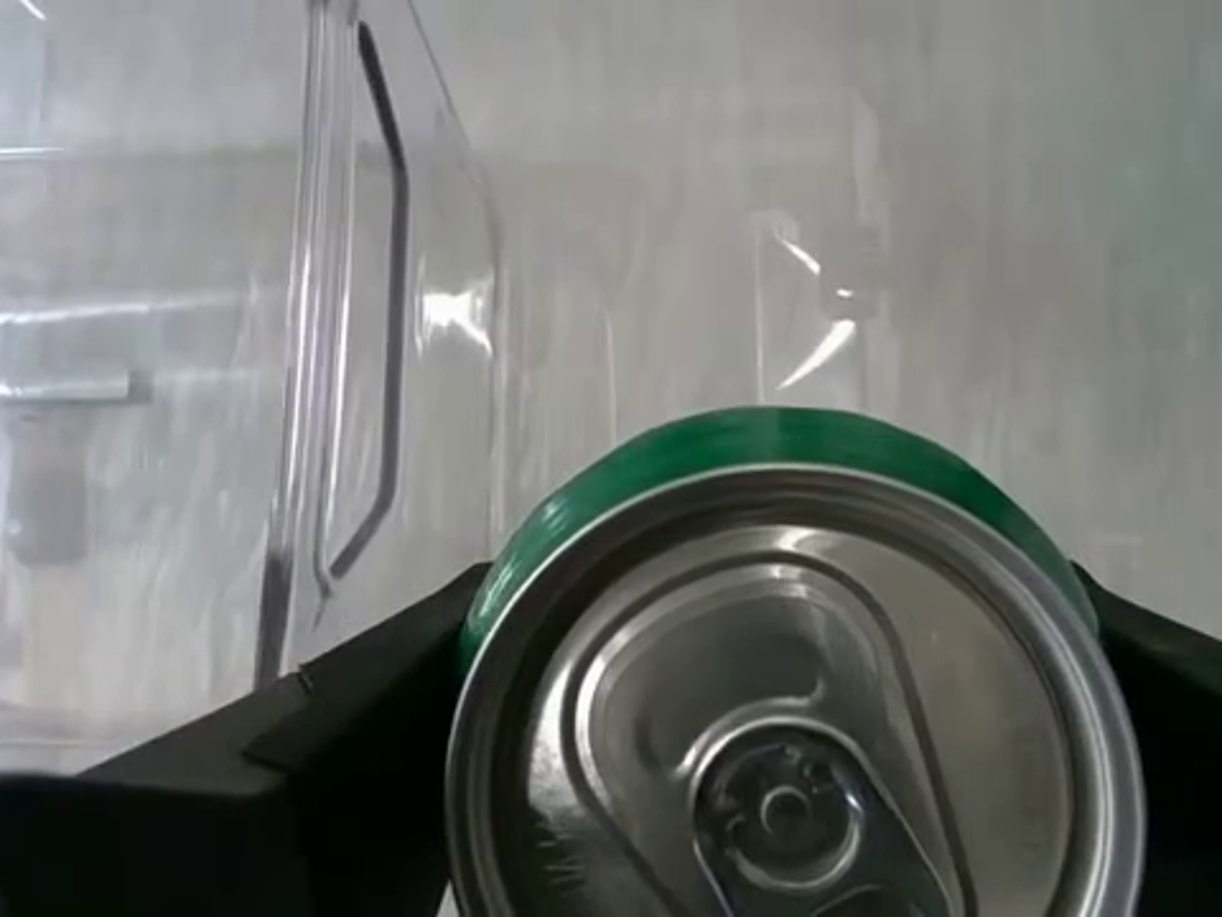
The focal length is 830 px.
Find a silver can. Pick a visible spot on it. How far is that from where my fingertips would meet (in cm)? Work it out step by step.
Where the fingertips would meet: pixel (777, 610), depth ~ 11.0 cm
Silver can: pixel (793, 724), depth ~ 7.2 cm
Forward = object depth - fingertip depth = 7.2 - 11.0 = -3.8 cm
Right of the fingertips ~ -0.2 cm
Down from the fingertips ~ 0.4 cm
Straight-line distance = sqrt(forward**2 + right**2 + down**2) = sqrt((-3.8)**2 + (-0.2)**2 + 0.4**2) = 3.8 cm
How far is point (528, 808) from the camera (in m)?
0.07
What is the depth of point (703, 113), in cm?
20.0
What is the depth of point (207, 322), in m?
0.20
